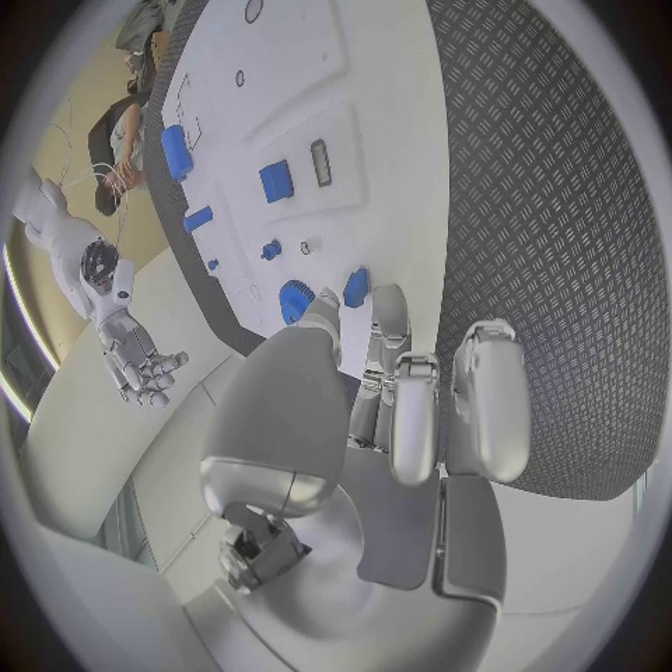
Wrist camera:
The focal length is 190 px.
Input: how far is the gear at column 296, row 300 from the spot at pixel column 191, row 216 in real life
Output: 15.7 cm
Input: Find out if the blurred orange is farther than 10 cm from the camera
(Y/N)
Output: I can't tell, because I don't see any blurred orange.
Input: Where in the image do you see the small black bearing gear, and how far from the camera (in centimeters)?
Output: The camera can't see the small black bearing gear from here.
